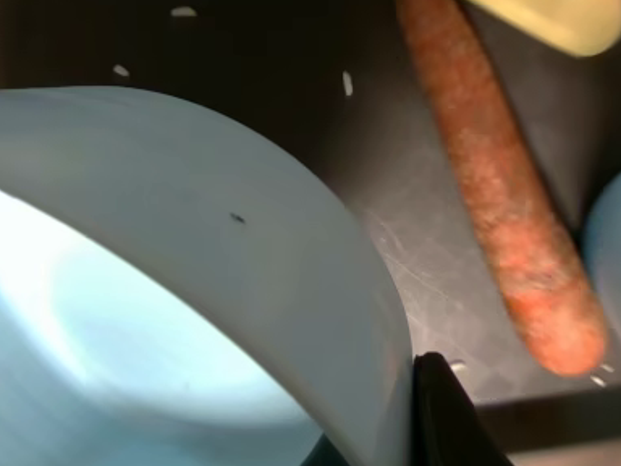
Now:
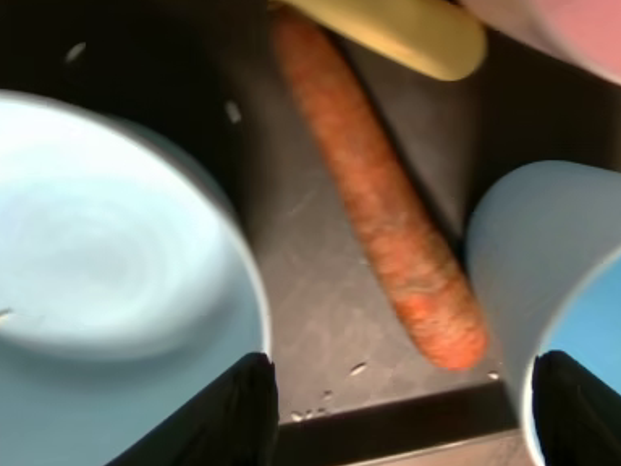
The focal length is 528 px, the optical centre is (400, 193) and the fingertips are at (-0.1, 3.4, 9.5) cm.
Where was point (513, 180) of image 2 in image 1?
out of view
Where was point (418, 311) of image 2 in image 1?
[535, 309]
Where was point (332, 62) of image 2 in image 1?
[462, 31]
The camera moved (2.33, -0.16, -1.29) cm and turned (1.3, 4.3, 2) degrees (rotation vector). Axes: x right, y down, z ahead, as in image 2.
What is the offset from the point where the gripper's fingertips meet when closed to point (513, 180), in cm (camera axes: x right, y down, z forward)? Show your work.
Same point in image 1: out of view, so can't triangulate
Depth by eye ≈ 17.0 cm
Right of the camera = (x - centre x) × depth / focal length = (513 - 400) × 17.0 / 528 = 3.6 cm
Down from the camera = (y - centre y) × depth / focal length = (180 - 193) × 17.0 / 528 = -0.4 cm
From the fingertips = (right, down, depth) - fingertips = (3.6, -0.4, 17.0) - (-0.1, 3.4, 9.5) = (3.7, -3.8, 7.5) cm
If I closed now, would that point be between the fingertips? no
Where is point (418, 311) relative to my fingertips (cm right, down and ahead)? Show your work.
Same point in image 1: (535, 309)
Lens distortion: small
With the camera's turn undone = (535, 309) rotated by (-1.3, -4.3, -2) degrees = (498, 316)
Shift in x = 498 - 418 = 80 px
Pixels from centre = 498 - 400 = 98 px
Depth = (focal length × move right - pixels from centre × move ahead) / shift = (528 × 2.33 - 98 × (-1.29)) / 80 = (1230.24 - (-126.42)) / 80 = 1356.66 / 80 = 17.0 cm
Right of the camera = (x - centre x) × depth / focal length = (418 - 400) × 17.0 / 528 = 0.6 cm
Down from the camera = (y - centre y) × depth / focal length = (311 - 193) × 17.0 / 528 = 3.8 cm
From the fingertips = (right, down, depth) - fingertips = (0.6, 3.8, 17.0) - (-0.1, 3.4, 9.5) = (0.7, 0.4, 7.5) cm
If I closed now, would that point be between the fingertips? no
